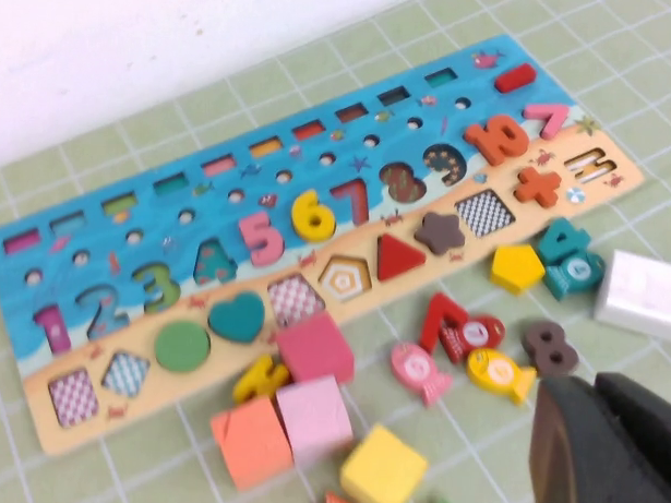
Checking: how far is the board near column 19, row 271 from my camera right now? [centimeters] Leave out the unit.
45.3
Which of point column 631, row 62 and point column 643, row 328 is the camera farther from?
point column 631, row 62
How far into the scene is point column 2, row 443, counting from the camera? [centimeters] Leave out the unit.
39.7
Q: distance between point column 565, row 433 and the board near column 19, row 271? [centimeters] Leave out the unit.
43.5
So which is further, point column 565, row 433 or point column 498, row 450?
point column 498, row 450
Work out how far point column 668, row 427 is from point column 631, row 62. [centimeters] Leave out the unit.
53.8
